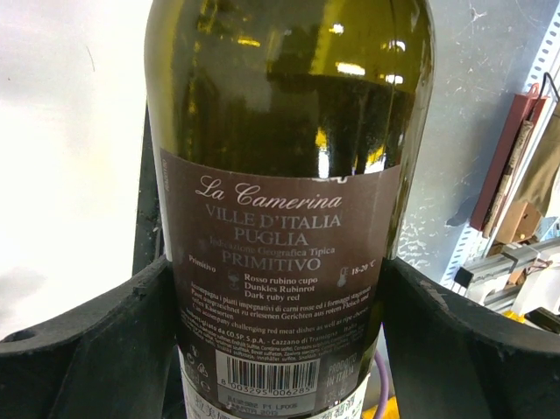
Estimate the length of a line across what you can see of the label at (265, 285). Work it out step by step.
Actual size ≈ 5.6 cm
Edge pixels: (174, 279), (373, 294)
Apparent size = √((373 − 174)² + (294 − 279)²) = 200 px
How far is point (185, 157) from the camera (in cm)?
8.7
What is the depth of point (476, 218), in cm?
57.3
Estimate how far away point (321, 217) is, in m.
0.086
